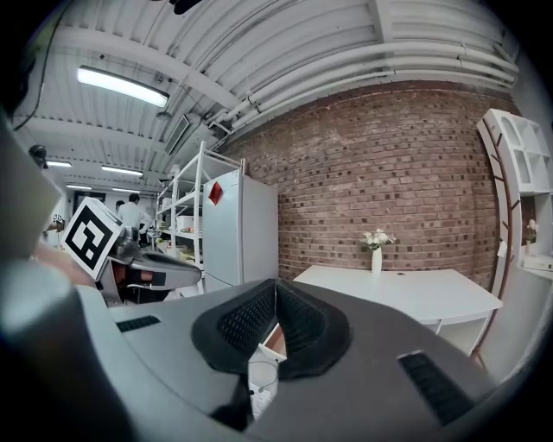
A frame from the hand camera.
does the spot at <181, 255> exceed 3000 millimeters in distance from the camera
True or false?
False.
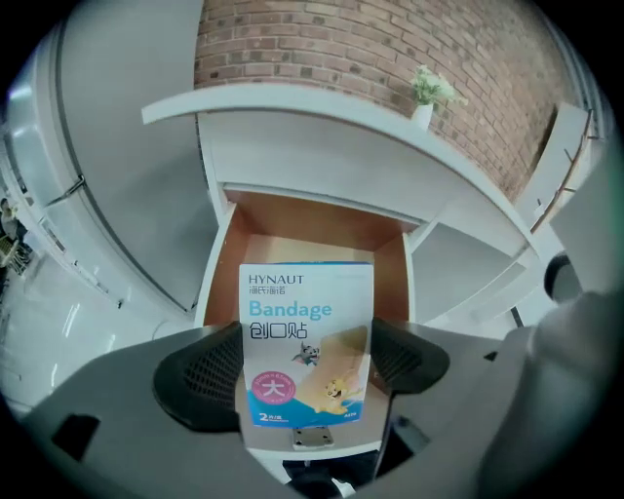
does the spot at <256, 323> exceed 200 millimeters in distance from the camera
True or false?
False.
